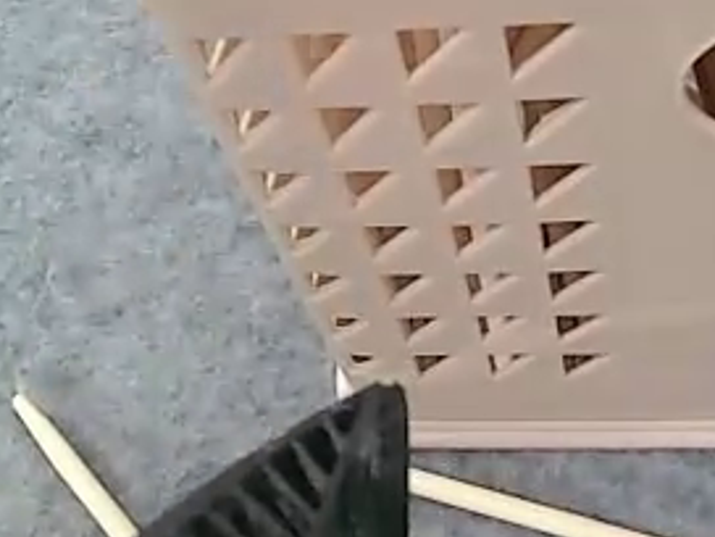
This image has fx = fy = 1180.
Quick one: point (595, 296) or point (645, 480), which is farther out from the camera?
The farther one is point (645, 480).
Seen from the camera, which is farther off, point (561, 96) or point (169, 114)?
Probably point (169, 114).
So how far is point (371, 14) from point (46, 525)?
They're about 0.172 meters apart.
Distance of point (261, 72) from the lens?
Its depth is about 0.178 meters.
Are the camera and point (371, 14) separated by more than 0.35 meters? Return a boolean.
false
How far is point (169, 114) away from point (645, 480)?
Estimated: 0.180 meters.
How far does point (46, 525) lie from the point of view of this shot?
I'd estimate 0.288 meters.
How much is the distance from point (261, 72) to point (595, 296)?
Estimated: 0.078 meters.
